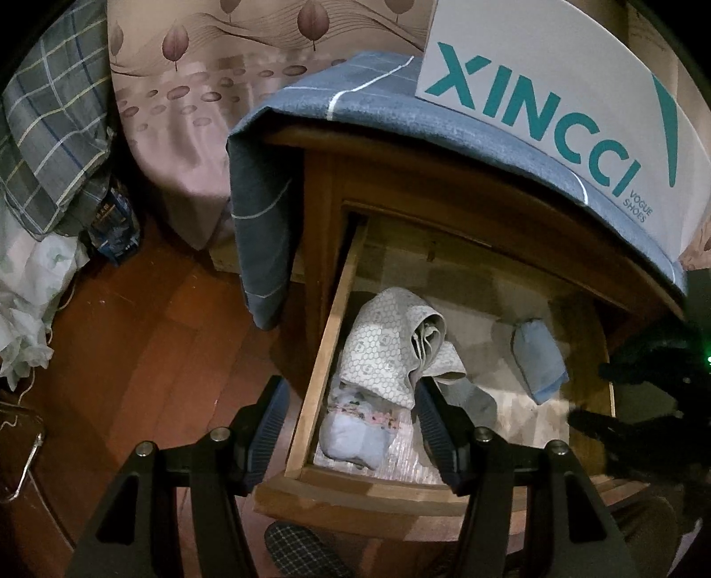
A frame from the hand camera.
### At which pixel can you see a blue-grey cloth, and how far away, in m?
(261,231), 0.19m

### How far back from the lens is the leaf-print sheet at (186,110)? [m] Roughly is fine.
~0.35m

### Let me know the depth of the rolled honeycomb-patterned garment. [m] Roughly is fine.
~0.20m

